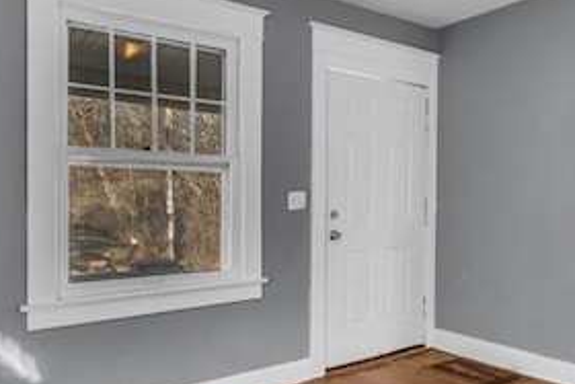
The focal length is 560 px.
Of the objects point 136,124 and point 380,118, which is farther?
point 380,118

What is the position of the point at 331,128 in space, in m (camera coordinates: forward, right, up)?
(4.00, 0.34, 0.45)

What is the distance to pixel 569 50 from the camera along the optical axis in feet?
11.0

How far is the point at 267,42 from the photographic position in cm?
371

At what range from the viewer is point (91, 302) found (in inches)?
126

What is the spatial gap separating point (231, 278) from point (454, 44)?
2463 mm

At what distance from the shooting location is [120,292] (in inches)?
130

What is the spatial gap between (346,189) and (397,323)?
1.15 m

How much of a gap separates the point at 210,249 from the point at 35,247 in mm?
895

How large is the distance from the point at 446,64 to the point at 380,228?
1.44m

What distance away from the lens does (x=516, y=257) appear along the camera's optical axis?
3737 millimetres

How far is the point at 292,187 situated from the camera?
3.79 meters

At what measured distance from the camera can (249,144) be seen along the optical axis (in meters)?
3.62

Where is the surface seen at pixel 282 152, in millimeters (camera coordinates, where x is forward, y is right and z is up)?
(3754, 1, 254)

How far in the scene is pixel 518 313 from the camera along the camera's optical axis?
3.70 metres

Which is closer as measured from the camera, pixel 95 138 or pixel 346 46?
pixel 95 138

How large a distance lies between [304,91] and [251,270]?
1.21 metres

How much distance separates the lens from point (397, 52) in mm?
4235

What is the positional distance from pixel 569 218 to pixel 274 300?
199cm

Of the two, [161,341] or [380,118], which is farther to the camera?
[380,118]

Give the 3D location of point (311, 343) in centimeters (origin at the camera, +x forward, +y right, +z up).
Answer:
(386, 19, -102)
